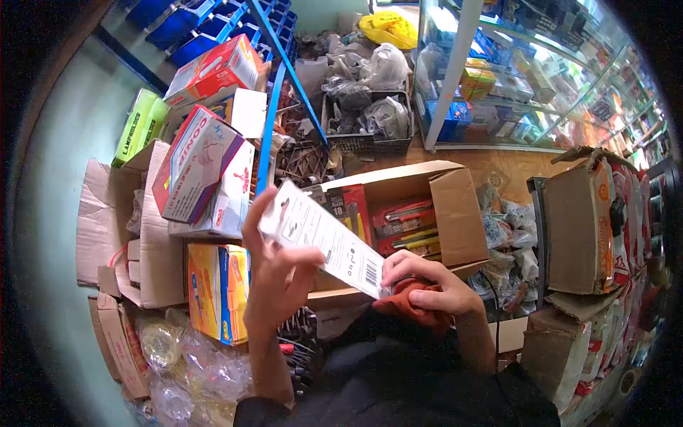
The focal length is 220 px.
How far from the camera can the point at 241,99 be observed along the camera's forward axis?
399 mm

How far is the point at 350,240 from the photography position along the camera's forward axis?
0.26 metres

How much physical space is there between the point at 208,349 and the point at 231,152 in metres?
0.37

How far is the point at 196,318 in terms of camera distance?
324mm

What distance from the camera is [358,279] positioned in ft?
0.79

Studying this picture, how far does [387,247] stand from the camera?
474 millimetres

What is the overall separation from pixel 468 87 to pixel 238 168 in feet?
2.45

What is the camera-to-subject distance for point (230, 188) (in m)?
0.34

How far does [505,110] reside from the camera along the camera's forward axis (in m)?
0.74

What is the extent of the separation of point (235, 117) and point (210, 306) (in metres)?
0.38

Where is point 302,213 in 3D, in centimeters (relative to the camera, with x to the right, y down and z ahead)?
(-4.3, -0.5, 21.8)

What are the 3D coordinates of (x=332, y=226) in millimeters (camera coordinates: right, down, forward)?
(-15, 9, 245)

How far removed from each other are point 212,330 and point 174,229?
204 millimetres

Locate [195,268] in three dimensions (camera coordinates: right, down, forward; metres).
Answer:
(-0.294, 0.099, 0.344)

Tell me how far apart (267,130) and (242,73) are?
17.9cm

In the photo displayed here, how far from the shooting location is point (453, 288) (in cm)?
24.2

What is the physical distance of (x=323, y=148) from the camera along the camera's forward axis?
1.00m
